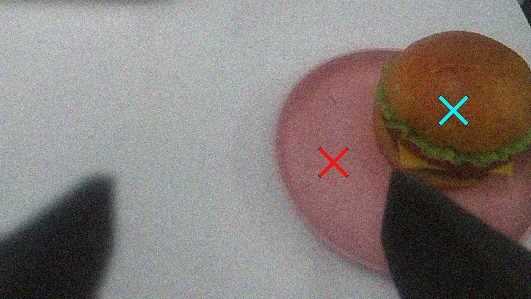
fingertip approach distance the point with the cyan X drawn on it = 7.3 inches.
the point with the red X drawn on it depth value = 15.5 inches.
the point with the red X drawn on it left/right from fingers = Right: 3.0 inches.
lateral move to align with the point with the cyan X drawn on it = Right: 5.6 inches.
